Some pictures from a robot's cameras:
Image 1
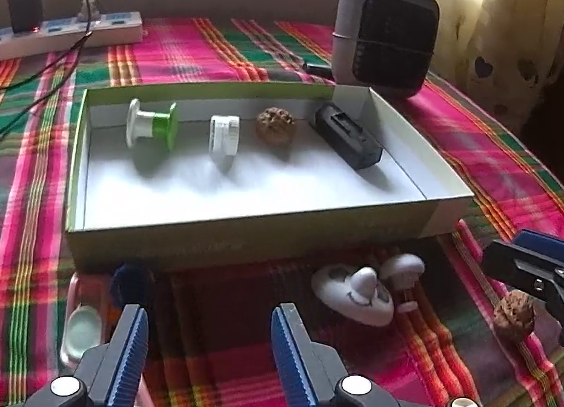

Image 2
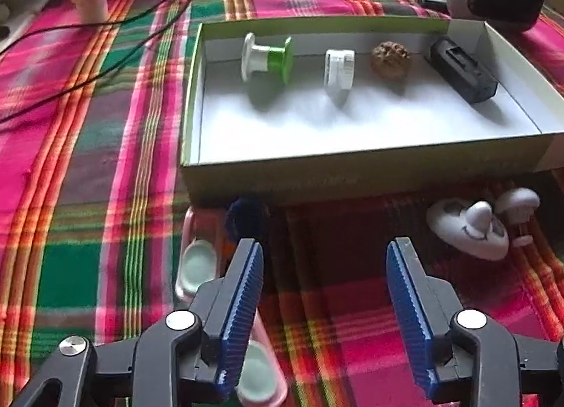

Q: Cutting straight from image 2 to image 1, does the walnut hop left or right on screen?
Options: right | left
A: left
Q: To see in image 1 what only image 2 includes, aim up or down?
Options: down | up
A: down
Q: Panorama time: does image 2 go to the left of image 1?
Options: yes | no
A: yes
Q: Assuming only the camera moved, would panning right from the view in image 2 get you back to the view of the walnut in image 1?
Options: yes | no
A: yes
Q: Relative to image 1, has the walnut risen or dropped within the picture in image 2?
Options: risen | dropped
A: risen
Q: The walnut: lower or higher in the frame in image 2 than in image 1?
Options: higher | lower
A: higher
